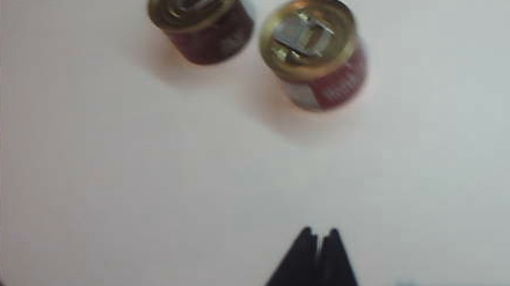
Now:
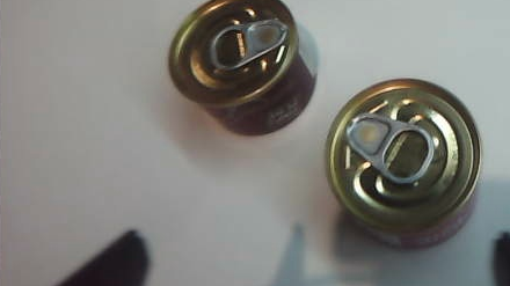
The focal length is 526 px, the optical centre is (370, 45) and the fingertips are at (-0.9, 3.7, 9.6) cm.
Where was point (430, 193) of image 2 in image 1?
[328, 58]
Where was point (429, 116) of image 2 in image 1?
[328, 18]
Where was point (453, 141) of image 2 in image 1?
[343, 29]
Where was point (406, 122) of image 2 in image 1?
[313, 22]
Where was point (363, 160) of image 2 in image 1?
[286, 46]
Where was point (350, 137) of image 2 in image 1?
[276, 34]
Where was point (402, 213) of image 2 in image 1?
[310, 71]
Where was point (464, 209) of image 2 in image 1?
[350, 65]
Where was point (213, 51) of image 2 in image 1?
[178, 0]
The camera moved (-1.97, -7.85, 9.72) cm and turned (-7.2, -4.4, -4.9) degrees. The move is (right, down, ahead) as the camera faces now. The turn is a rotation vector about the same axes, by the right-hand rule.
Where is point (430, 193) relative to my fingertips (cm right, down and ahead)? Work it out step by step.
Same point in image 1: (328, 58)
Lens distortion: small
With the camera's turn undone = (328, 58) rotated by (7.2, 4.4, 4.9) degrees = (370, -10)
Parallax in y = -10 - 193 = -203 px
Pixels from centre = -10 - 45 = -55 px
Depth = (focal length · move down - pixels from centre · move ahead) / parallax = (526 · (-7.85) - (-55) · 9.72) / (-203) = (-4129.1 - (-534.6)) / (-203) = -3594.5 / (-203) = 17.7 cm
Right of the camera = (x - centre x) · depth / focal length = (430 - 370) · 17.7 / 526 = 2.0 cm
Down from the camera = (y - centre y) · depth / focal length = (193 - 45) · 17.7 / 526 = 5.0 cm
Offset = (right, down, depth) - fingertips = (2.0, 5.0, 17.7) - (-0.9, 3.7, 9.6) = (2.9, 1.3, 8.1) cm
If I closed now, would that point be between the fingertips? no
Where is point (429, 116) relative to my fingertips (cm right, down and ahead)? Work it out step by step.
Same point in image 1: (328, 18)
Lens distortion: small
With the camera's turn undone = (328, 18) rotated by (7.2, 4.4, 4.9) degrees = (374, -51)
Parallax in y = -51 - 116 = -167 px
Pixels from centre = -51 - 45 = -96 px
Depth = (focal length · move down - pixels from centre · move ahead) / parallax = (526 · (-7.85) - (-96) · 9.72) / (-167) = (-4129.1 - (-933.12)) / (-167) = -3195.98 / (-167) = 19.1 cm
Right of the camera = (x - centre x) · depth / focal length = (429 - 370) · 19.1 / 526 = 2.1 cm
Down from the camera = (y - centre y) · depth / focal length = (116 - 45) · 19.1 / 526 = 2.6 cm
Offset = (right, down, depth) - fingertips = (2.1, 2.6, 19.1) - (-0.9, 3.7, 9.6) = (3.0, -1.1, 9.5) cm
If I closed now, would that point be between the fingertips? no
